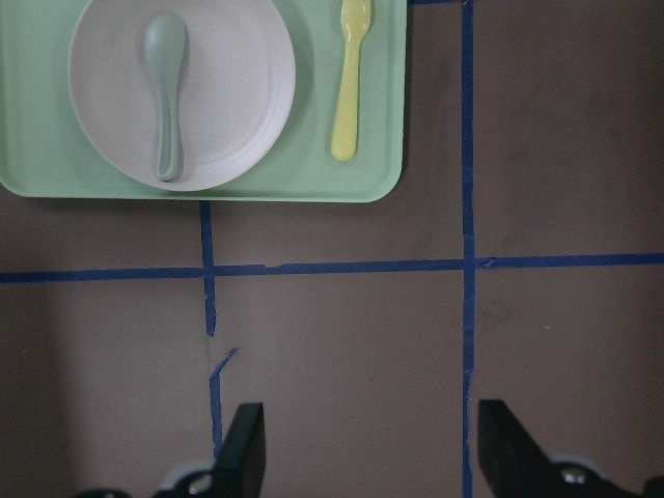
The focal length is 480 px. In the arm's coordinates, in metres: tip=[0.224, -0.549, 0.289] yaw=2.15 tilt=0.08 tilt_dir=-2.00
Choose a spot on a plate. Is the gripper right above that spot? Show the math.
Plate: pixel (239, 77)
Going straight down, the gripper lands at: (363, 299)
Gap right in the image ≈ -0.109 m
Gap up in the image ≈ 0.206 m
Image right, in the arm's axes = (cos(yaw), sin(yaw)) = (cos(2.15), sin(2.15)) = (-0.547, 0.837)
Image up, in the arm's axes = (-sin(yaw), cos(yaw)) = (-0.837, -0.547)
Move = gap right * image right + gap up * image up = -0.109 * (-0.547, 0.837) + 0.206 * (-0.837, -0.547) = (-0.113, -0.204) m
Goal = tip + move = (0.224, -0.549) + (-0.113, -0.204) = (0.111, -0.753) m
Distance to move = sqrt((-0.113)^2 + (-0.204)^2) = 0.233 m
Lined up (within 0.02 m)? 0.233 >= 0.02, so no
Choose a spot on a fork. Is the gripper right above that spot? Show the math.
Fork: pixel (342, 139)
Going straight down, the gripper lands at: (363, 299)
Gap right in the image ≈ -0.017 m
Gap up in the image ≈ 0.148 m
Image right, in the arm's axes = (cos(yaw), sin(yaw)) = (cos(2.15), sin(2.15)) = (-0.547, 0.837)
Image up, in the arm's axes = (-sin(yaw), cos(yaw)) = (-0.837, -0.547)
Move = gap right * image right + gap up * image up = -0.017 * (-0.547, 0.837) + 0.148 * (-0.837, -0.547) = (-0.115, -0.095) m
Goal = tip + move = (0.224, -0.549) + (-0.115, -0.095) = (0.109, -0.644) m
Distance to move = sqrt((-0.115)^2 + (-0.095)^2) = 0.149 m
Lined up (within 0.02 m)? 0.149 >= 0.02, so no
